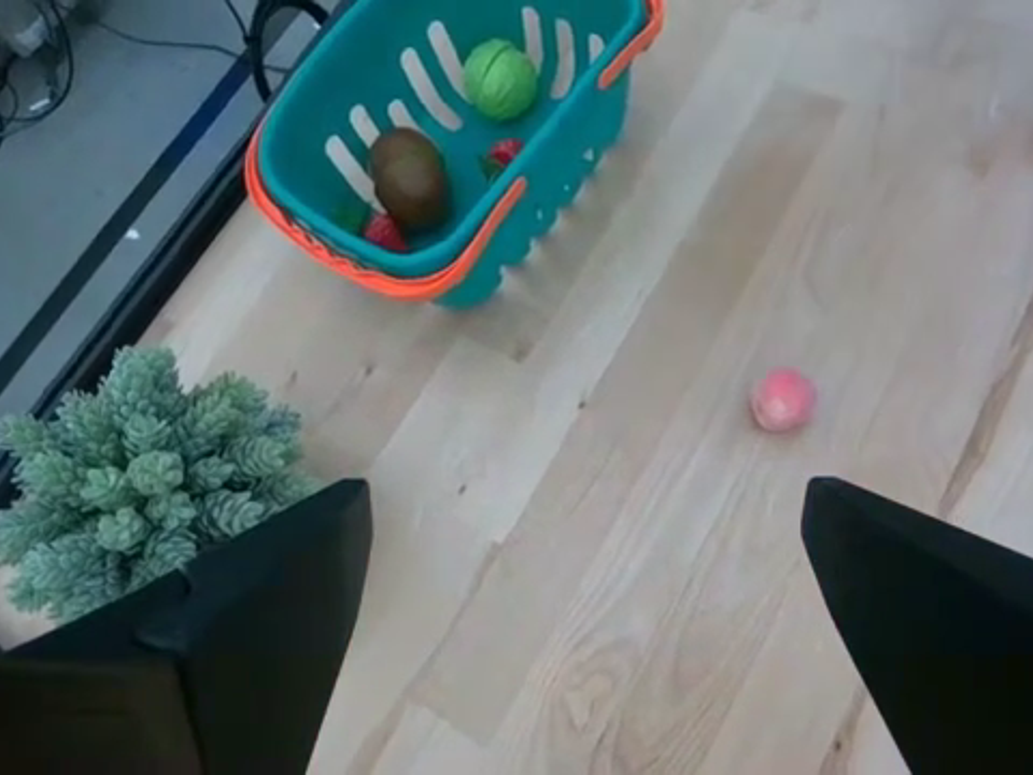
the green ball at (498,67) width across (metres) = 0.050
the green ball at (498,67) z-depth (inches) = 17.7
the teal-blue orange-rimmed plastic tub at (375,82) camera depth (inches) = 17.3
